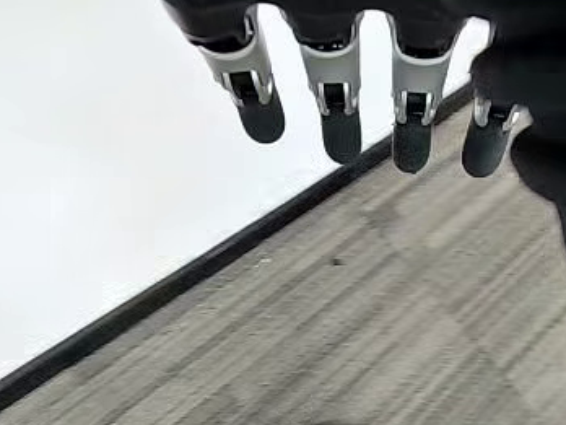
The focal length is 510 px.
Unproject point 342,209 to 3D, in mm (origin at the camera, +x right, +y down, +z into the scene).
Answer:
(75, -4, 646)

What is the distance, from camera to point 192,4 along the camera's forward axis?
3.46 inches

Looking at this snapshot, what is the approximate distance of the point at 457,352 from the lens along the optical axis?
57.3 centimetres

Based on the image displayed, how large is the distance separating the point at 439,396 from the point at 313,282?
0.661ft

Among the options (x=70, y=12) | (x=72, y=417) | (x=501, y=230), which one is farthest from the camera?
(x=501, y=230)

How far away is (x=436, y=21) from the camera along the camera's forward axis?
103mm

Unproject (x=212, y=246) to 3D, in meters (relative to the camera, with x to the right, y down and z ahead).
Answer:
(-0.077, 0.040, 0.595)

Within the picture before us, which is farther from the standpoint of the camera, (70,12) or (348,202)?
(348,202)

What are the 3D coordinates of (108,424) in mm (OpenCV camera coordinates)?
(-177, 218, 537)

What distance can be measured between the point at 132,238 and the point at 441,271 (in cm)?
35.5

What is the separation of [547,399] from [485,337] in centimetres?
10.6

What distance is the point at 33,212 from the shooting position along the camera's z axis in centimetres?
44.2

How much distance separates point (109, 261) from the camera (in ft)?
1.72

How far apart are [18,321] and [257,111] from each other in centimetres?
44.3

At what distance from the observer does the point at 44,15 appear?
35.4 centimetres

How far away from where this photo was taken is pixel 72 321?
0.56m

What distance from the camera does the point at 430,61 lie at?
14.0cm

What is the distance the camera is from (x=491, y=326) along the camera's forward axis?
589 mm

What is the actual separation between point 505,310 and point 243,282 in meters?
0.33

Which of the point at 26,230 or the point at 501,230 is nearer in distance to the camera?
the point at 26,230

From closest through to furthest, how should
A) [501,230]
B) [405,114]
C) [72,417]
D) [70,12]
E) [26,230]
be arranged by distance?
[405,114], [70,12], [26,230], [72,417], [501,230]

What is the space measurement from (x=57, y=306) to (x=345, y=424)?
31.4 centimetres
